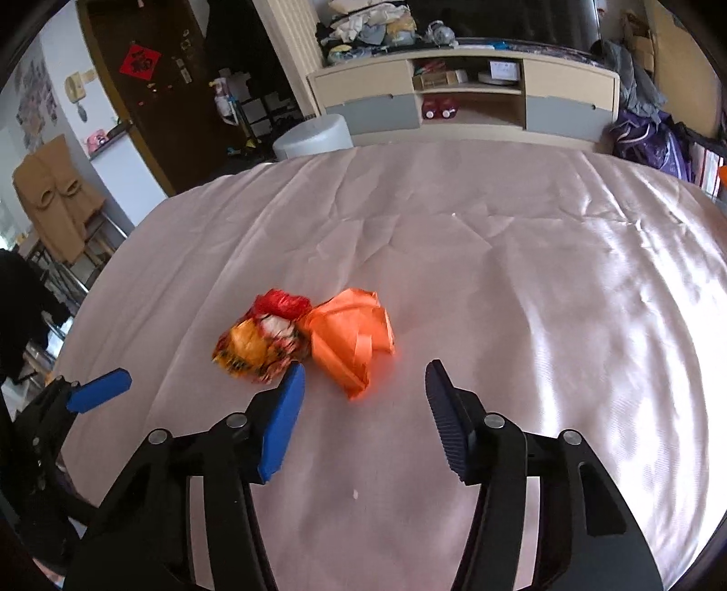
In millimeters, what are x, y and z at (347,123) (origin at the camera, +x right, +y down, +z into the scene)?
(-73, -878, 1202)

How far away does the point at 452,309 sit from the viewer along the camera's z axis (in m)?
0.15

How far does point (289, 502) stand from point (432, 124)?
1400mm

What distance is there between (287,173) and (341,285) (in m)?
0.23

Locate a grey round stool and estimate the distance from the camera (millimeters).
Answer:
[313,137], 926 millimeters

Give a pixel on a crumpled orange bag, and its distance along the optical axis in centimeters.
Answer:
(352,338), 12.2 centimeters

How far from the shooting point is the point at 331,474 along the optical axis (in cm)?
11.4

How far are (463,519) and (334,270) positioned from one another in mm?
171

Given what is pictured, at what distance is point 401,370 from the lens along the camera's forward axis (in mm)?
140

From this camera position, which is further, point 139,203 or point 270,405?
point 139,203

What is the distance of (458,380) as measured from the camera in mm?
128

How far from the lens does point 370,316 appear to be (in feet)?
0.42

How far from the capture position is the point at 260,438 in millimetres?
69

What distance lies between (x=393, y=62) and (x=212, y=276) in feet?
4.10

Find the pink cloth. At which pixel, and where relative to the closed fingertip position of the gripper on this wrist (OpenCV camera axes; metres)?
[545,282], offset (0.112, -0.047, 0.017)

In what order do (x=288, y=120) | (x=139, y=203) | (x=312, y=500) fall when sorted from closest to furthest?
(x=312, y=500) → (x=139, y=203) → (x=288, y=120)

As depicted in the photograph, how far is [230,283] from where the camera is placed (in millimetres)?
219

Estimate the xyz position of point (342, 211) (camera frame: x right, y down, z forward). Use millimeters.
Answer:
(-18, -78, 241)

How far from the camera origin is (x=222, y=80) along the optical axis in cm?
133.1

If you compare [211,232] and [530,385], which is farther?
[211,232]
